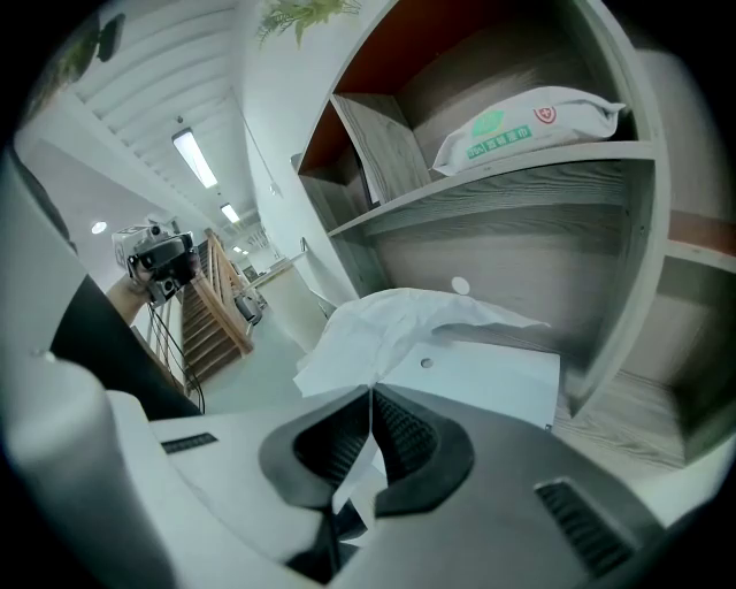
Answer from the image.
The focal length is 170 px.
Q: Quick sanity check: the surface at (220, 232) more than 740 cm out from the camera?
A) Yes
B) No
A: B
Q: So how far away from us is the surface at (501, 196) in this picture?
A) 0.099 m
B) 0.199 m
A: B
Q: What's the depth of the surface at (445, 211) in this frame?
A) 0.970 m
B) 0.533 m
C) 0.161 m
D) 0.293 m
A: D
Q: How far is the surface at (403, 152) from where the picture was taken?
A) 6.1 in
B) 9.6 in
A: B
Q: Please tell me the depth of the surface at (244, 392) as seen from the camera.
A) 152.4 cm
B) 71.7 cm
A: A
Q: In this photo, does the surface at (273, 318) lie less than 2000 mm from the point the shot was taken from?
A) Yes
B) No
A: B
